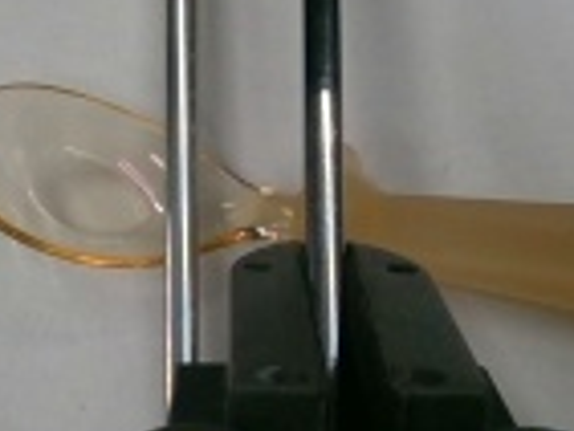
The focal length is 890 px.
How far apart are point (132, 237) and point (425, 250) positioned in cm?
4.4

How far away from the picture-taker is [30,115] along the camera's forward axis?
14.2 cm

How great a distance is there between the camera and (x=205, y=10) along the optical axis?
0.150 metres

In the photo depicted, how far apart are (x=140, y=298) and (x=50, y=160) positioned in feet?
0.091

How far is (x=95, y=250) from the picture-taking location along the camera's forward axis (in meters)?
0.133

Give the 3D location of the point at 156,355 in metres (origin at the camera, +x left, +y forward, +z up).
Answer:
(0.019, 0.125, -0.020)

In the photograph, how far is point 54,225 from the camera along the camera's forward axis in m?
0.134

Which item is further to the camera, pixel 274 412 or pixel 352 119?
pixel 352 119

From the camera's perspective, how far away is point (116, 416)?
0.123m

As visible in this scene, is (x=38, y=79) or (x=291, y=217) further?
(x=38, y=79)

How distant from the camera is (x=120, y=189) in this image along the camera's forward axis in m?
0.137

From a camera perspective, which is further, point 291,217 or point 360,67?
point 360,67

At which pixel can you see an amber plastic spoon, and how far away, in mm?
(506, 250), 124 mm

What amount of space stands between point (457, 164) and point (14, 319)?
7.1 centimetres

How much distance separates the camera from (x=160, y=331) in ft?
0.410

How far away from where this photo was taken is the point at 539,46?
0.148 metres

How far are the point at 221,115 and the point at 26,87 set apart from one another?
0.033 m

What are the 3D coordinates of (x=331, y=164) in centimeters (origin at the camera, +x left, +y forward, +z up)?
(-0.5, 9.9, 0.6)
